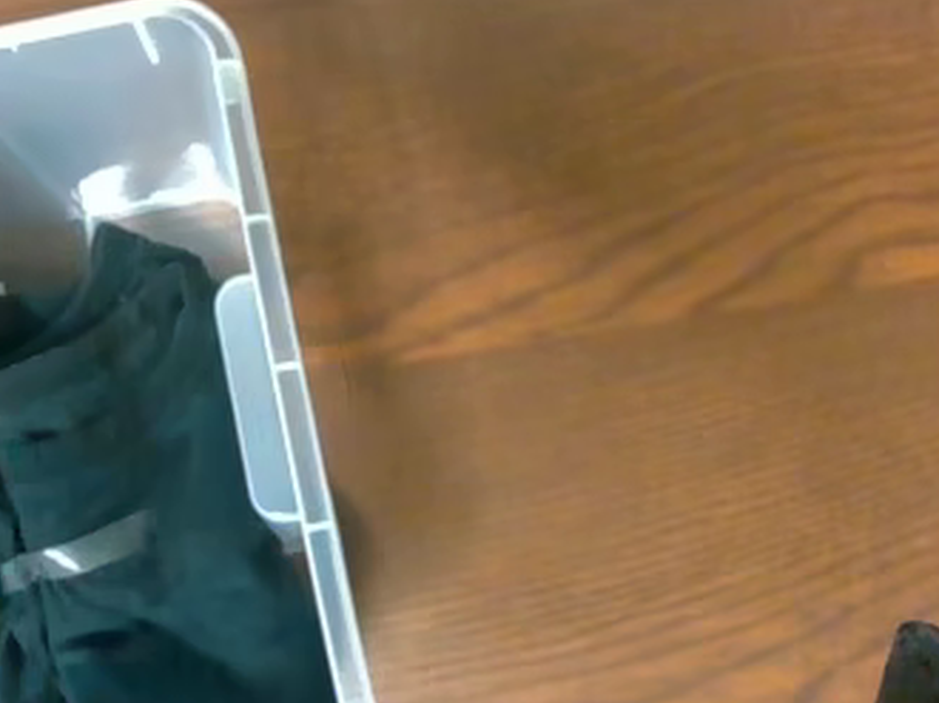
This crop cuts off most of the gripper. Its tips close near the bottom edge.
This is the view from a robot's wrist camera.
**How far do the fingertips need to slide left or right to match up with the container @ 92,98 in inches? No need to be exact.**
Left by 5 in.

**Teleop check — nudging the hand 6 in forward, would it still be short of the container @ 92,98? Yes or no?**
Yes.

